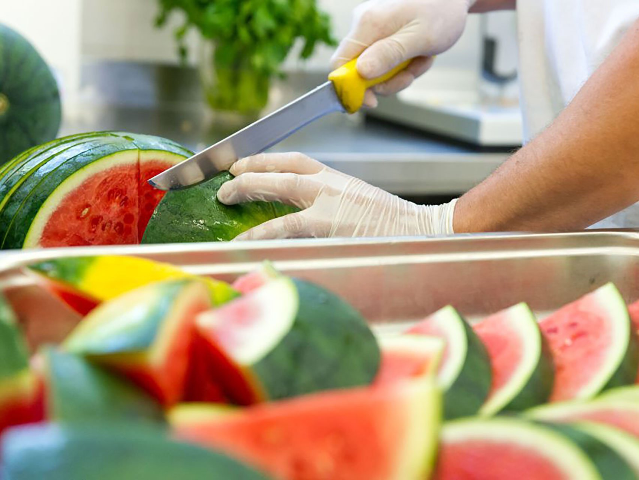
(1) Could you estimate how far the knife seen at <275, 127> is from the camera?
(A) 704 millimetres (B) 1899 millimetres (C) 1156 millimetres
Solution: C
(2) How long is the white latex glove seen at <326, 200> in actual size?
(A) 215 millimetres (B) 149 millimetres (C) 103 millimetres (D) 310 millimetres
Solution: A
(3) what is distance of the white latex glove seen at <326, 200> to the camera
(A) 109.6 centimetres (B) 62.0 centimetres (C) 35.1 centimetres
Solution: A
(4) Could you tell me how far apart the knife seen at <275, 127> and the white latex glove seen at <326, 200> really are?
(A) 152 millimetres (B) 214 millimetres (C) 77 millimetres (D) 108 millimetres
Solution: D
